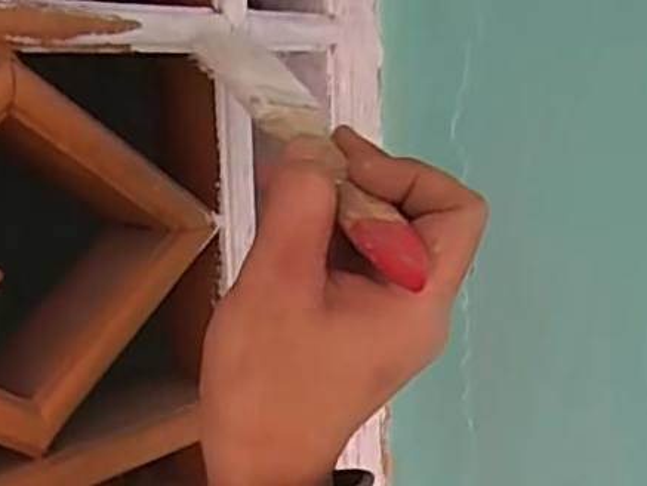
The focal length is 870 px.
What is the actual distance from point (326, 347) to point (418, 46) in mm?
246

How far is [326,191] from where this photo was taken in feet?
0.92

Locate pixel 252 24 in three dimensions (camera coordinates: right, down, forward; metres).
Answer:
(-0.033, -0.102, 0.405)

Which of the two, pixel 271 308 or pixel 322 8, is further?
pixel 322 8

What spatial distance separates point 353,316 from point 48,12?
0.547 ft

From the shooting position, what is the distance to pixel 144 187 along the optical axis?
0.37 meters

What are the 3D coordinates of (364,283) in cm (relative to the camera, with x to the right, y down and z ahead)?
(1.3, 1.3, 27.9)

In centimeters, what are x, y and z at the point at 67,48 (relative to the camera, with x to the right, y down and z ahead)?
(-10.0, -7.6, 33.4)

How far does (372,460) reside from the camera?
0.50m

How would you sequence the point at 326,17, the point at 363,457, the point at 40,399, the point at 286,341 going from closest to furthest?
the point at 286,341 < the point at 40,399 < the point at 326,17 < the point at 363,457

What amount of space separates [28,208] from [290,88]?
18.9cm

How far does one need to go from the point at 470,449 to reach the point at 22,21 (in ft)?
1.04

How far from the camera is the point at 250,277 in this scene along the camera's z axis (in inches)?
10.68

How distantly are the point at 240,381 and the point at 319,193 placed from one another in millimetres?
64

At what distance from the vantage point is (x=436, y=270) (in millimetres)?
274

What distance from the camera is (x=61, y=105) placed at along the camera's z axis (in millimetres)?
333

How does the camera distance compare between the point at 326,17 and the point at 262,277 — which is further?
the point at 326,17

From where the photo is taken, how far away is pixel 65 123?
336 mm

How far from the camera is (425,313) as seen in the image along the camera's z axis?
27.3cm

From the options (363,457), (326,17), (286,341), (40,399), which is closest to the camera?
(286,341)

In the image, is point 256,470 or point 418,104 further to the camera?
point 418,104

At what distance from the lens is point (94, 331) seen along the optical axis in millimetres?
360
